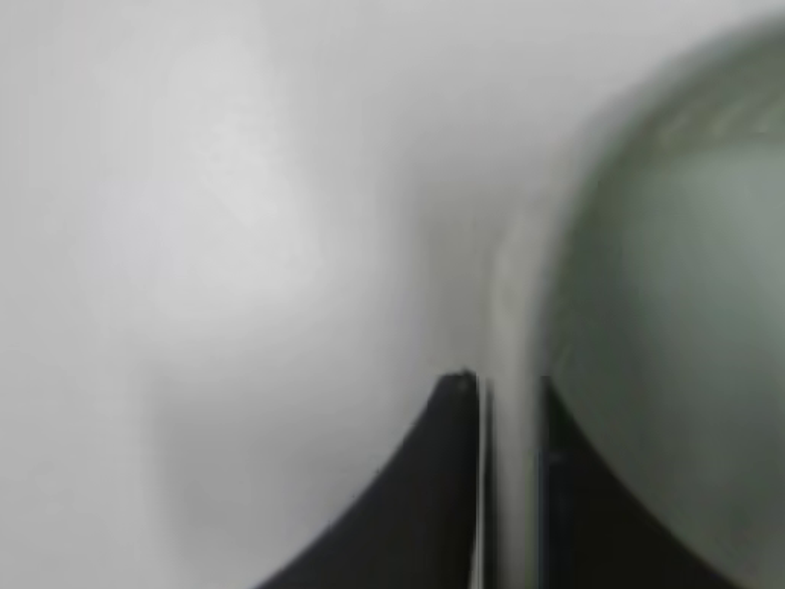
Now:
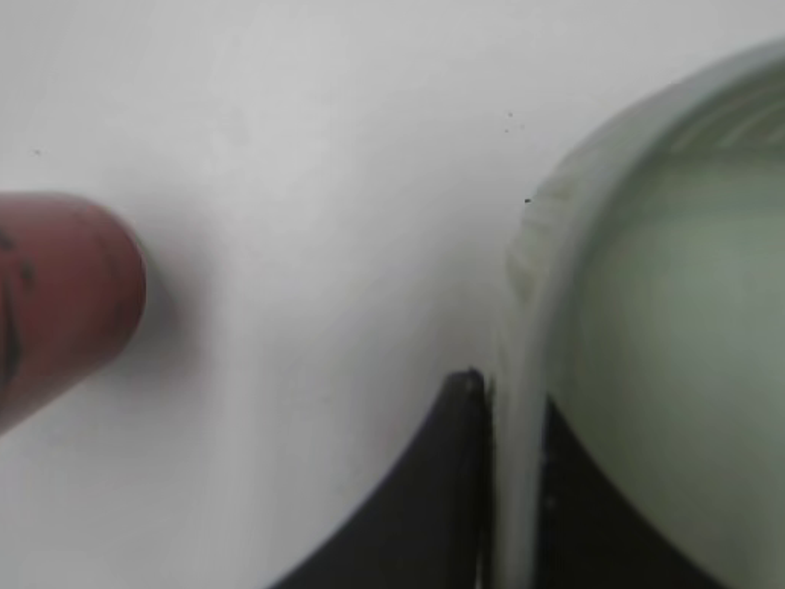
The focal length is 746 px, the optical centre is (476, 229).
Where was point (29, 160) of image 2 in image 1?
out of view
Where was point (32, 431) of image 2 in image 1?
out of view
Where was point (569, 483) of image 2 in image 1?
on the gripper
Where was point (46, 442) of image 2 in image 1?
out of view
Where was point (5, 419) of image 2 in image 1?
out of view
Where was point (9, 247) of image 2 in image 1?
out of view
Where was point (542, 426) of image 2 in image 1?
on the gripper
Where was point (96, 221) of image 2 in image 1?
out of view
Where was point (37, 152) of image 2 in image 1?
out of view
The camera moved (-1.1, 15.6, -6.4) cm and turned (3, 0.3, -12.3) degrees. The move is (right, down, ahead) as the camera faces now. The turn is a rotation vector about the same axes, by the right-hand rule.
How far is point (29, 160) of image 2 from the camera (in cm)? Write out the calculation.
Match in image 1: out of view, so can't triangulate
Depth ≈ 20.9 cm
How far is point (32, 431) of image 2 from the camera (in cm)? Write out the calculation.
Match in image 1: out of view, so can't triangulate
Depth ≈ 21.2 cm
